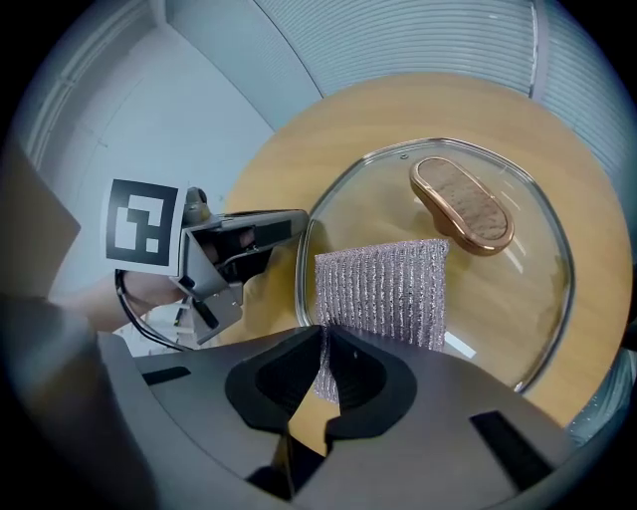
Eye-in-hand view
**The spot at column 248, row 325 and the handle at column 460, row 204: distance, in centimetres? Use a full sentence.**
Measured in 3D, the distance from the spot at column 248, row 325 to the handle at column 460, row 204 is 25.7 cm.

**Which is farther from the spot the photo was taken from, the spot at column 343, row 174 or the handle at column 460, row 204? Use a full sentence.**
Of the spot at column 343, row 174 and the handle at column 460, row 204, the camera is farther from the spot at column 343, row 174.

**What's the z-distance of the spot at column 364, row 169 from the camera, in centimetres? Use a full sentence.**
The spot at column 364, row 169 appears at a camera distance of 19.1 cm.

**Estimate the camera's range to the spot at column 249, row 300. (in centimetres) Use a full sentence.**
From the lens, the spot at column 249, row 300 is about 20.7 cm away.

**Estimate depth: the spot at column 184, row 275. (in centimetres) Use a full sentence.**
Seen from the camera, the spot at column 184, row 275 lies at a depth of 8.4 cm.

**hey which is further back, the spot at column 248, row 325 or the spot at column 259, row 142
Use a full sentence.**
Of the two, the spot at column 248, row 325 and the spot at column 259, row 142, the farther is the spot at column 259, row 142.

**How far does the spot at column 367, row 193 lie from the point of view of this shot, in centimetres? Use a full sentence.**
The estimated depth of the spot at column 367, row 193 from the camera is 17.5 cm.

